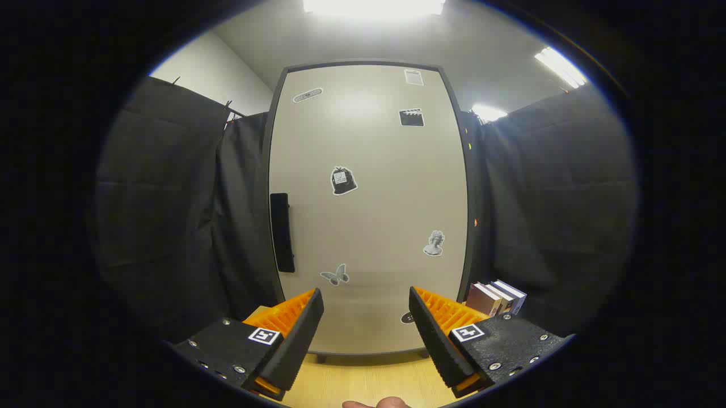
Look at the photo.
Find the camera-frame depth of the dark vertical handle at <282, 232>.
approx. 264 mm

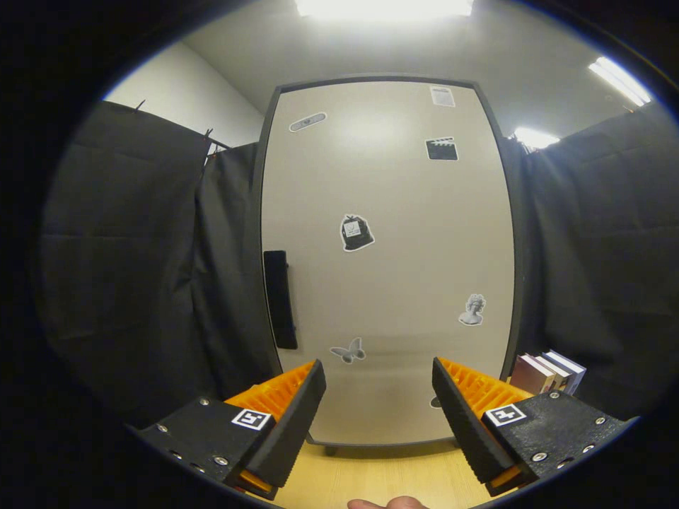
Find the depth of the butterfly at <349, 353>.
approx. 281 mm

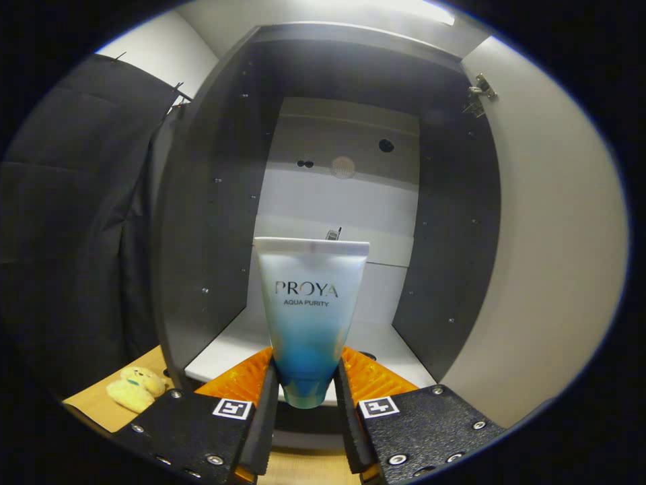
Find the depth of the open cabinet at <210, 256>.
approx. 269 mm

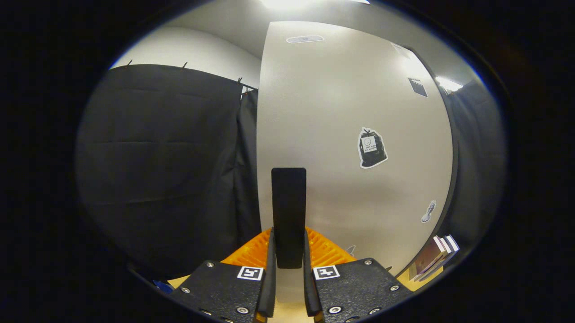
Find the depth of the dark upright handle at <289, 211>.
approx. 129 mm

